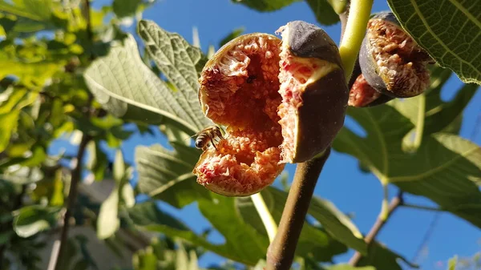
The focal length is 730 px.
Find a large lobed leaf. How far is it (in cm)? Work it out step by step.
Position in the image: (235, 211)
Opposite edges: (139, 174), (363, 252)
Size in the image = sqrt((363 - 139)^2 + (252 - 174)^2) = 237 px
True size ≈ 13.2 cm
Distance from the camera = focal length * true size / size in the image = 730 * 13.2 / 237 = 40.7 cm
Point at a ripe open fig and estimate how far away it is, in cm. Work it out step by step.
Position in the image: (270, 106)
Opposite edges: (212, 191), (320, 29)
Size in the image = sqrt((320 - 212)^2 + (191 - 29)^2) = 195 px
True size ≈ 6.8 cm
Distance from the camera = focal length * true size / size in the image = 730 * 6.8 / 195 = 25.5 cm
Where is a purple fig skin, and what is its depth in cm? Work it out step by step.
Position in the image: (318, 91)
Opposite edges: (315, 26), (320, 152)
Size in the image = sqrt((320 - 315)^2 + (152 - 26)^2) = 126 px
True size ≈ 4.1 cm
Distance from the camera = focal length * true size / size in the image = 730 * 4.1 / 126 = 23.8 cm
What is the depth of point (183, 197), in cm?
41.5
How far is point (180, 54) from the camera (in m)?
0.327
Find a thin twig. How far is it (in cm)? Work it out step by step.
Position in the image: (377, 227)
Opposite edges: (350, 264), (402, 192)
Size in the image = sqrt((402 - 350)^2 + (264 - 192)^2) = 89 px
True size ≈ 4.9 cm
Distance from the camera = focal length * true size / size in the image = 730 * 4.9 / 89 = 40.2 cm
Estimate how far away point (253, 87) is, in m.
0.272
